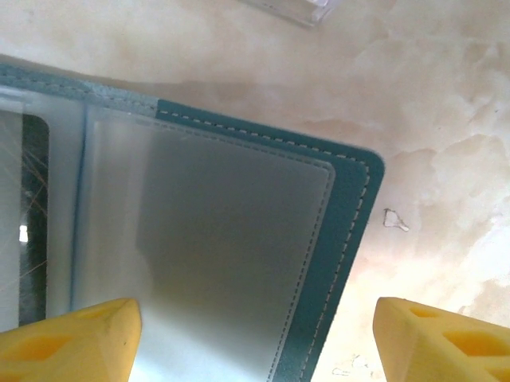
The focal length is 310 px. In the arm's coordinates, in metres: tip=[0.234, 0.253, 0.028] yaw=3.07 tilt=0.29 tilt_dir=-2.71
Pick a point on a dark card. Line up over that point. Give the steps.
Dark card: pixel (33, 199)
Going straight down, the gripper lands at: (241, 274)
Offset right in the picture: about -0.055 m
Offset up in the picture: about 0.037 m
Picture right, in the arm's axes = (cos(yaw), sin(yaw)) = (cos(3.07), sin(3.07)) = (-0.997, 0.072)
Picture up, in the arm's axes = (-sin(yaw), cos(yaw)) = (-0.072, -0.997)
Move = offset right * picture right + offset up * picture up = -0.055 * (-0.997, 0.072) + 0.037 * (-0.072, -0.997) = (0.052, -0.041) m
New position = tip + move = (0.234, 0.253) + (0.052, -0.041) = (0.286, 0.212) m
Distance to move = sqrt(0.052^2 + (-0.041)^2) = 0.066 m
Lined up before moving (within 0.02 m)? 0.066 >= 0.02, so no
